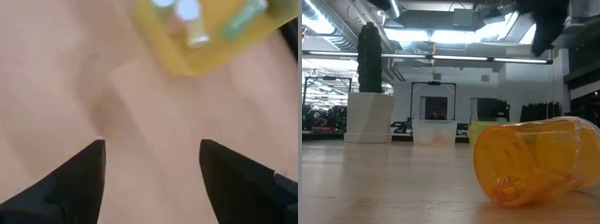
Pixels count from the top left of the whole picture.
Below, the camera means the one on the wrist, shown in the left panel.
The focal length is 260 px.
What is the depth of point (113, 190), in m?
0.32
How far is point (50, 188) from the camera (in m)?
0.07
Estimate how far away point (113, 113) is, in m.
0.32
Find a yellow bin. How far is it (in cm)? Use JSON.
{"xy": [223, 22], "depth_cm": 34.6}
